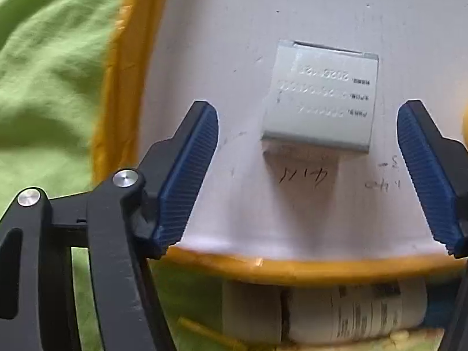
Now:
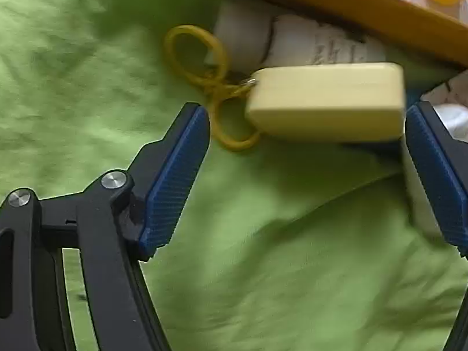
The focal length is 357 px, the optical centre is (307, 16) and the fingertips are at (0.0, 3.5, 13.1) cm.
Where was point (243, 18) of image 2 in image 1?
[250, 304]
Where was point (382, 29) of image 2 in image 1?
[422, 271]
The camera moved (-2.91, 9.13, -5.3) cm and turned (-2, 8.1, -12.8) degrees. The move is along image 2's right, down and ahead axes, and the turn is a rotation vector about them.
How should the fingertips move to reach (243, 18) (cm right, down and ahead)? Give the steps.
In image 1: (250, 304)
Lens distortion: too large to triangulate
Depth ≈ 14.3 cm
Right of the camera = (x − centre x) × depth ÷ focal length = (243 − 307) × 14.3 ÷ 357 = -2.6 cm
Down from the camera = (y − centre y) × depth ÷ focal length = (18 − 16) × 14.3 ÷ 357 = 0.1 cm
Offset = (right, down, depth) − fingertips = (-2.6, 0.1, 14.3) − (0.0, 3.5, 13.1) = (-2.6, -3.4, 1.2) cm
Would the fingertips close on that exact spot? no
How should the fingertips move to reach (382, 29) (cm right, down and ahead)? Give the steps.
In image 1: (422, 271)
Lens distortion: too large to triangulate
Depth ≈ 17.0 cm
Right of the camera = (x − centre x) × depth ÷ focal length = (382 − 307) × 17.0 ÷ 357 = 3.6 cm
Down from the camera = (y − centre y) × depth ÷ focal length = (29 − 16) × 17.0 ÷ 357 = 0.6 cm
Offset = (right, down, depth) − fingertips = (3.6, 0.6, 17.0) − (0.0, 3.5, 13.1) = (3.6, -2.9, 3.9) cm
Would the fingertips close on that exact spot? no
